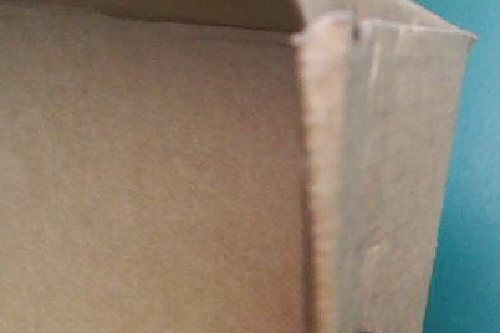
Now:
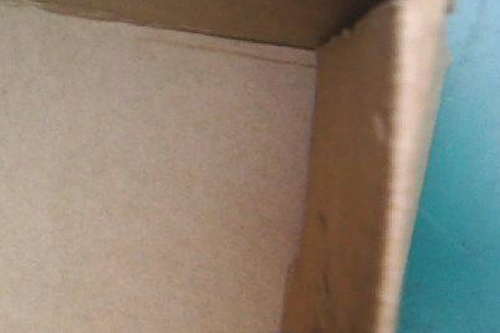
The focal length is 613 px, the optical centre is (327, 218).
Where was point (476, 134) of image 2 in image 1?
out of view
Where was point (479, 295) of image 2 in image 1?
out of view
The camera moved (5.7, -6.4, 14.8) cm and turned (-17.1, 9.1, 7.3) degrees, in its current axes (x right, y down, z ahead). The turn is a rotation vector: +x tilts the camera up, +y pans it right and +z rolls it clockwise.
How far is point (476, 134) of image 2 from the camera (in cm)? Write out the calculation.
Same point in image 1: out of view, so can't triangulate
Depth by eye ≈ 16.4 cm
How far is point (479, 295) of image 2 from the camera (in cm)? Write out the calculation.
Same point in image 1: out of view, so can't triangulate
Depth by eye ≈ 17.2 cm
